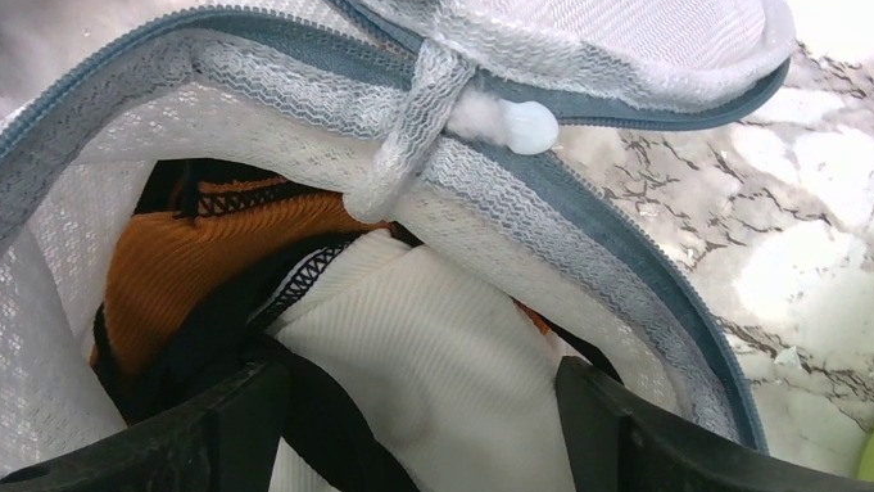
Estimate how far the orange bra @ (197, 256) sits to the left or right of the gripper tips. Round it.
Something like 5 cm left.
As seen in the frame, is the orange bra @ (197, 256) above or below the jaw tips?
The orange bra @ (197, 256) appears above the jaw tips in the frame.
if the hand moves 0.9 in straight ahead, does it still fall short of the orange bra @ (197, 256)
no
